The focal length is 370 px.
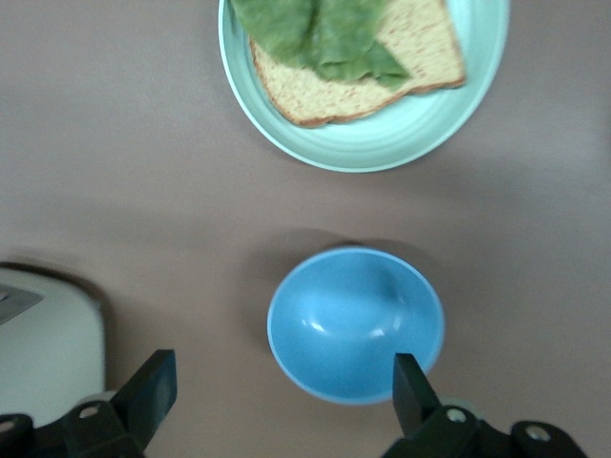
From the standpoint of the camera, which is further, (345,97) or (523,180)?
(523,180)

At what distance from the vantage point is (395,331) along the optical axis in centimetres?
32.4

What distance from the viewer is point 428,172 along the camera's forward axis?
304 mm

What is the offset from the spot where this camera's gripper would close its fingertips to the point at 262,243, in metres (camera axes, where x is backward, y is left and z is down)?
(-0.164, 0.031, -0.053)

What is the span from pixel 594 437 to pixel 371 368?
0.803ft

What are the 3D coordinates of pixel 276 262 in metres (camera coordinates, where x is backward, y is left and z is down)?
(-0.332, 0.029, 0.027)

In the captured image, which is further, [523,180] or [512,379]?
[512,379]

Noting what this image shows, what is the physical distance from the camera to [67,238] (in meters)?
0.334

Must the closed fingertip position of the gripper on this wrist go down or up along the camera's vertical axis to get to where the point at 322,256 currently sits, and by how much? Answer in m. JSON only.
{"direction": "up", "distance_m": 0.044}

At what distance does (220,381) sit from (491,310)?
10.55 inches

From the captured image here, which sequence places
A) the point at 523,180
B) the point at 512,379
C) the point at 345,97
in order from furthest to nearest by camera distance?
the point at 512,379
the point at 523,180
the point at 345,97

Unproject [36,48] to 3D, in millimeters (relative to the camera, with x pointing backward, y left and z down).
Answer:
(-292, 216, -147)

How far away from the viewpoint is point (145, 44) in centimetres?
28.8

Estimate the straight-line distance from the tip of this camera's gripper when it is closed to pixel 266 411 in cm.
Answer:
24.4

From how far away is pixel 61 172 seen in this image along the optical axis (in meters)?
0.318

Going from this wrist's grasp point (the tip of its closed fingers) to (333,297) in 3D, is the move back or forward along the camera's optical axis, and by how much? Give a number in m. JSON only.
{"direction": "forward", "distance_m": 0.164}

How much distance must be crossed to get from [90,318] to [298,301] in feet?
0.598

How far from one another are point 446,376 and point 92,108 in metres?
0.398

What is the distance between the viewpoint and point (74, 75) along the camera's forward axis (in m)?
0.296

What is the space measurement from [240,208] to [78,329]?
0.550ft

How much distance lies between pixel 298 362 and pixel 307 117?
0.198 metres

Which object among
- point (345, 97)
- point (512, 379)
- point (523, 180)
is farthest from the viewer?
point (512, 379)

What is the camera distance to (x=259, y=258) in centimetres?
33.2

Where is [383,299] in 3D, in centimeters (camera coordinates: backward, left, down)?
(-32.5, -6.6, 5.8)

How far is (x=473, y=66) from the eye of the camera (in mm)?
268

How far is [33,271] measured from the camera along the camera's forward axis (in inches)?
13.54
